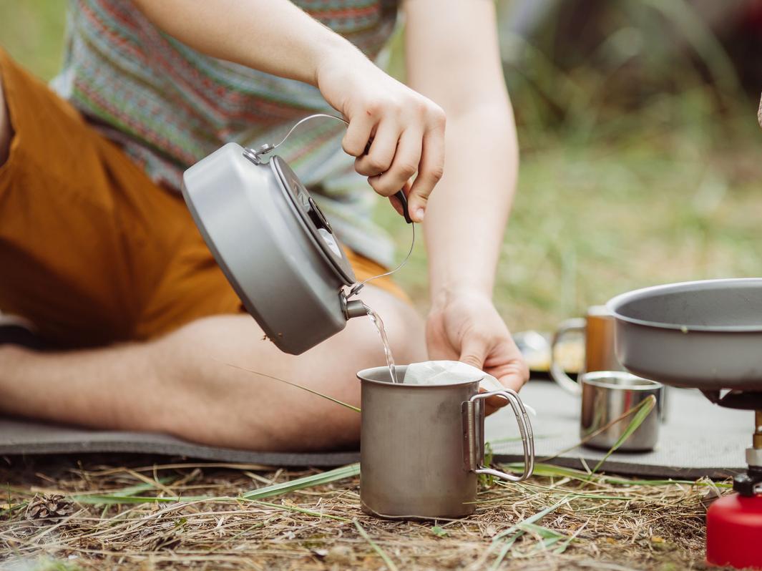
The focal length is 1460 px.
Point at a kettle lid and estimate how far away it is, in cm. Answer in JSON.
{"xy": [313, 220], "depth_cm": 113.2}
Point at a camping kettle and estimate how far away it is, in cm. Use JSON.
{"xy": [275, 243], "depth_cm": 104.1}
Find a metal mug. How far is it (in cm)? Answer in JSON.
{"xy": [427, 446], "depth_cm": 109.1}
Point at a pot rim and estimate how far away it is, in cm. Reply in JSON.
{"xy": [745, 327], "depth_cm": 96.8}
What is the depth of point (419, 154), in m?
1.081
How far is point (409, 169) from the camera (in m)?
1.077
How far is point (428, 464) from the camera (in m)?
1.095
